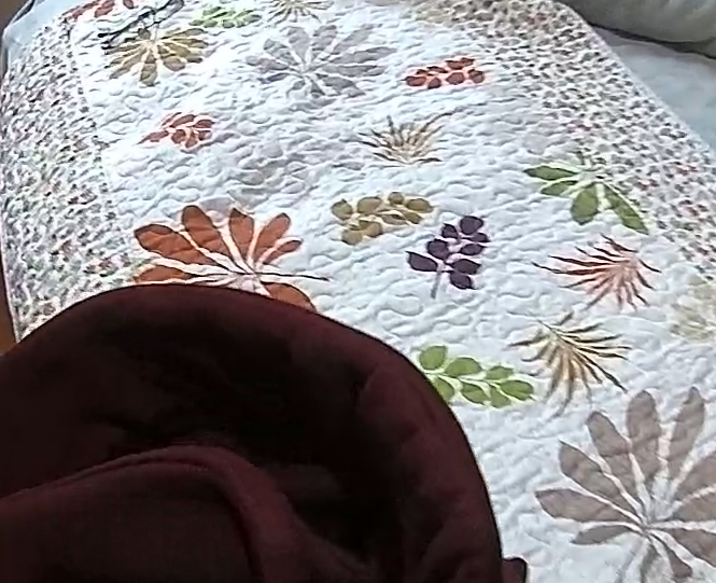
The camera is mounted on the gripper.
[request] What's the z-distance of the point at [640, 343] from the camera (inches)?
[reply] 21.0 in
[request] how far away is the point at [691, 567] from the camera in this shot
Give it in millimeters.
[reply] 392 mm
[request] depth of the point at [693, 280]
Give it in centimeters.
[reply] 58.4 cm
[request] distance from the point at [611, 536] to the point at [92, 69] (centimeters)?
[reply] 78.6 cm
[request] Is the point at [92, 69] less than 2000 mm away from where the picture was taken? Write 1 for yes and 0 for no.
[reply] 1
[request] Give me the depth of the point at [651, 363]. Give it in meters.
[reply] 0.517 m
